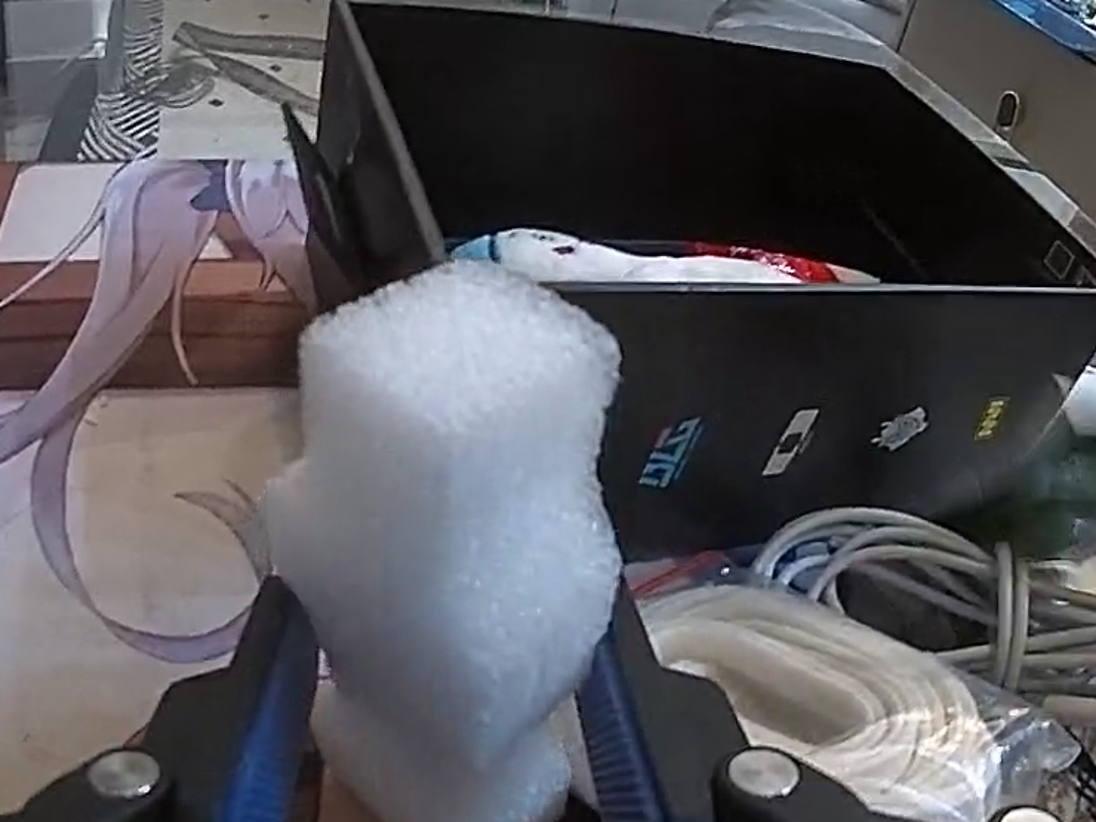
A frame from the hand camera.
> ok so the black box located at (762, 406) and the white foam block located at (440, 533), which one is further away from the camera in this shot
the black box
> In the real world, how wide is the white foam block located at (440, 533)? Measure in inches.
1.5 in
